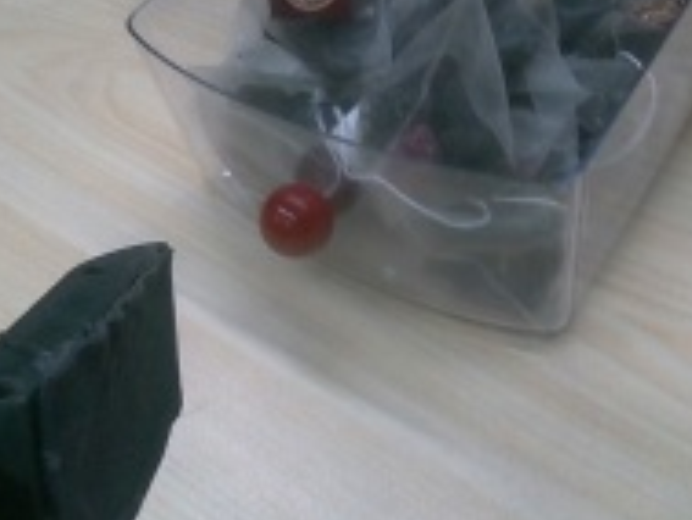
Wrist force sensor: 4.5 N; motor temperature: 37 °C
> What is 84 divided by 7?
84 divided by 7 is 12.
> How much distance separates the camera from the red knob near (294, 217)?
182mm
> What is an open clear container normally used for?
It is used to hold and store small items.
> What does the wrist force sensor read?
4.5 N
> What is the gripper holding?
It doesn't appear to be holding anything in view.
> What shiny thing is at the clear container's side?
A red ball
